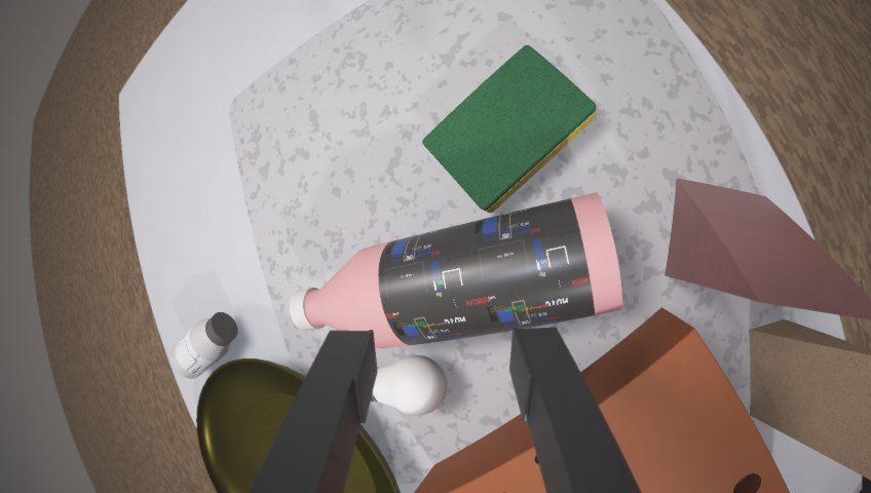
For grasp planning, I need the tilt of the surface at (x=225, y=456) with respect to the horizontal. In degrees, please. 30
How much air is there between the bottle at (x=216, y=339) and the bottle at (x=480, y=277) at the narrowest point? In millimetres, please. 108
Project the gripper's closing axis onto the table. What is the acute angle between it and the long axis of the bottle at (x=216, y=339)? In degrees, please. 32
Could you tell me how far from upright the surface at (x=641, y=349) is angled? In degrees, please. 0
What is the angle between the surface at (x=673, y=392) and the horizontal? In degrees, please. 0
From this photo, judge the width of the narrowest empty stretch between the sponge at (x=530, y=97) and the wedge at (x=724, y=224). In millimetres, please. 67
